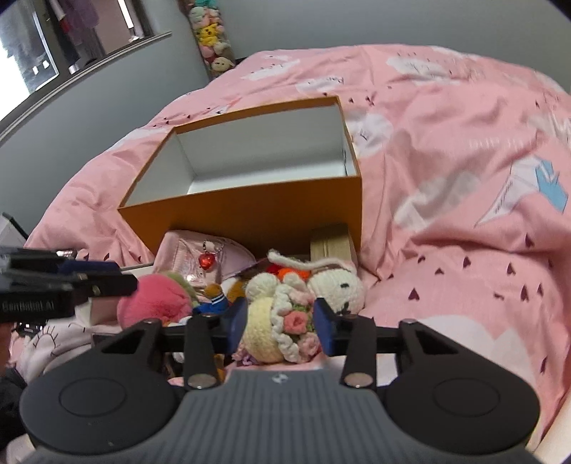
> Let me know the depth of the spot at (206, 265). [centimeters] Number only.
27.8
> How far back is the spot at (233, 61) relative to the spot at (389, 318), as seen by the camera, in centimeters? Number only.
177.5
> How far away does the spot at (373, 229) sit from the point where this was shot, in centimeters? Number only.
32.0
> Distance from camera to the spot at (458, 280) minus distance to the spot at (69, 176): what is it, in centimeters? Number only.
-94.9
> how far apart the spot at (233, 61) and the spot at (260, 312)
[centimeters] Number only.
243.2
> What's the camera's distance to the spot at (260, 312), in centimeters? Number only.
19.4
